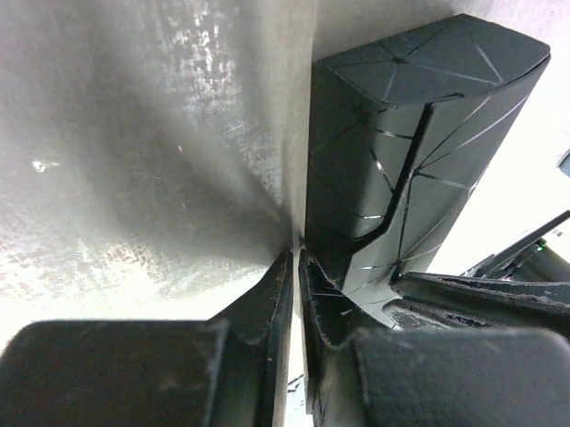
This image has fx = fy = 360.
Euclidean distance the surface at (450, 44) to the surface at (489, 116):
2 cm
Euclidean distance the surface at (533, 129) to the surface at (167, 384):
24 cm
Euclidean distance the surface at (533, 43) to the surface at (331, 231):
7 cm
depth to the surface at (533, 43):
9 cm
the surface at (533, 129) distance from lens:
21 cm
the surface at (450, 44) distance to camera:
9 cm
